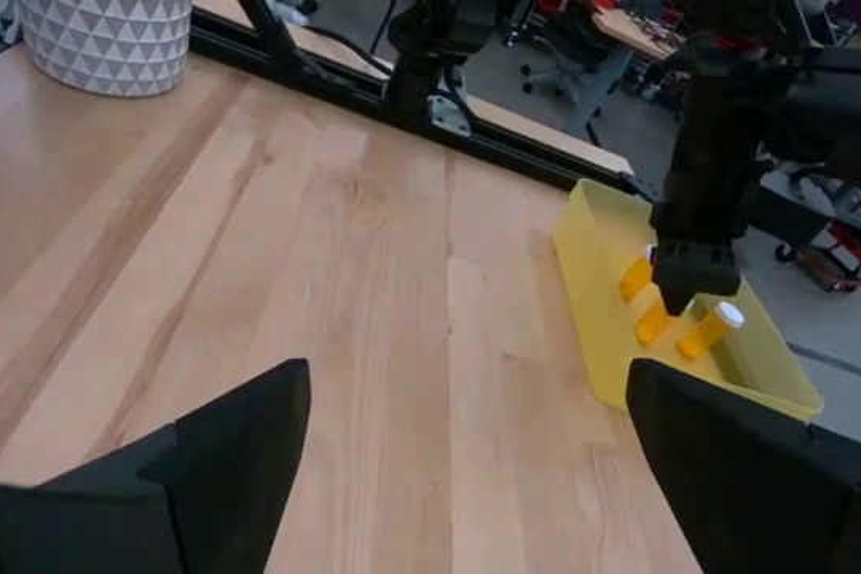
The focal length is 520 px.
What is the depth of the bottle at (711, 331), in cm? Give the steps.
True size ≈ 6.5 cm
Opposite edges: (686, 356), (736, 308)
Size in pixels = sqrt((736 - 686)^2 + (356 - 308)^2) = 69 px
Depth = focal length * true size / size in pixels = 520 * 6.5 / 69 = 49.0 cm
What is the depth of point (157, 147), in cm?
43.1
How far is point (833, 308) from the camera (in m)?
2.931
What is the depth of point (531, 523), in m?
0.322
